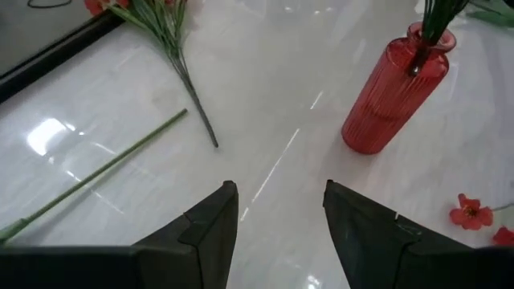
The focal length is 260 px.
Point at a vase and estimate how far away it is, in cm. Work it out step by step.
Pixel: (402, 83)
Edge pixels: (374, 69), (420, 105)
Span in pixels = √((420 − 374)² + (105 − 69)²) = 58 px
Actual span ≈ 5.1 cm
Distance = focal length × actual span / span in pixels = 260 × 5.1 / 58 = 22.9 cm
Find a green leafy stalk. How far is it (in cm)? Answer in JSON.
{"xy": [13, 229], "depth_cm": 22.1}
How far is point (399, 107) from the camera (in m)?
0.23
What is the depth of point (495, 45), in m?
0.42
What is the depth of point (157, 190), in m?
0.25
